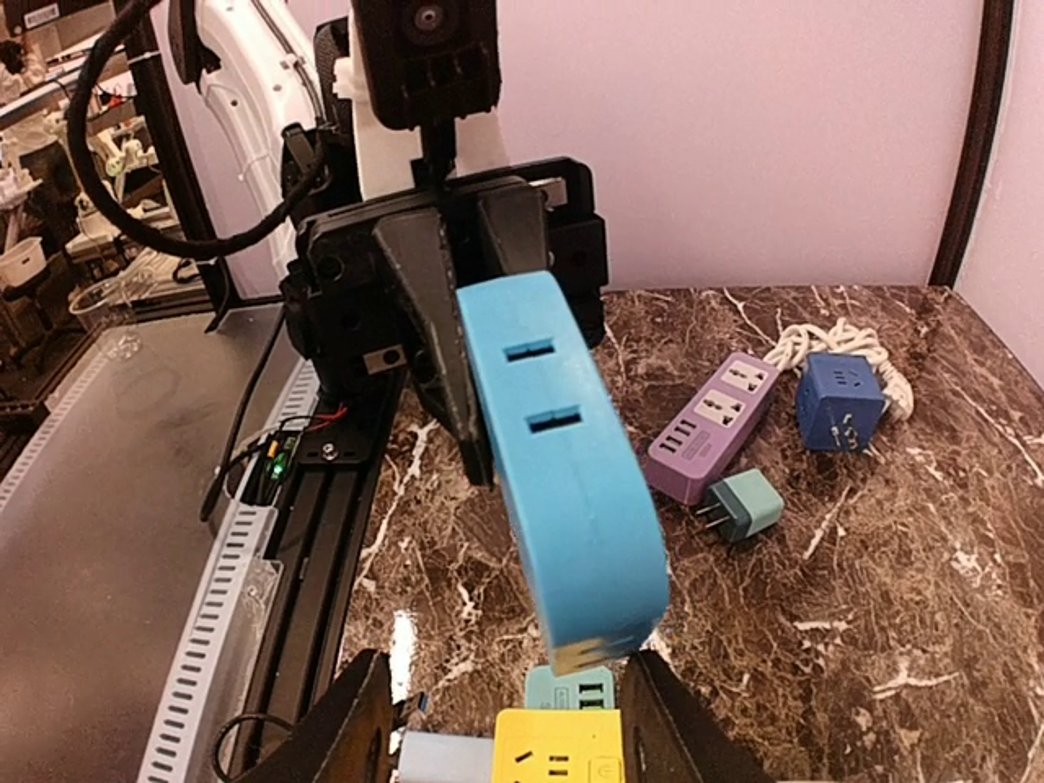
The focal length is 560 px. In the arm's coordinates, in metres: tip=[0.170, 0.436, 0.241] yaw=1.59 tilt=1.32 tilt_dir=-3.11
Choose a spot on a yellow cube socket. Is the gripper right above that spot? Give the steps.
Yellow cube socket: at (545, 746)
Going straight down, the gripper lands: below the picture
Offset right in the picture ≈ 0.004 m
Offset up in the picture ≈ 0.021 m
Picture right, in the arm's axes = (cos(yaw), sin(yaw)) = (cos(1.59), sin(1.59)) = (-0.019, 1.000)
Picture up, in the arm's axes = (-sin(yaw), cos(yaw)) = (-1.000, -0.019)
Move = offset right × picture right + offset up × picture up = 0.004 × (-0.019, 1.000) + 0.021 × (-1.000, -0.019) = (-0.021, 0.004) m
Goal = tip + move = (0.170, 0.436) + (-0.021, 0.004) = (0.149, 0.440) m
Length of the move = √((-0.021)² + 0.004²) = 0.021 m
Lined up (within 0.02 m)? 0.021 ≥ 0.02, so no
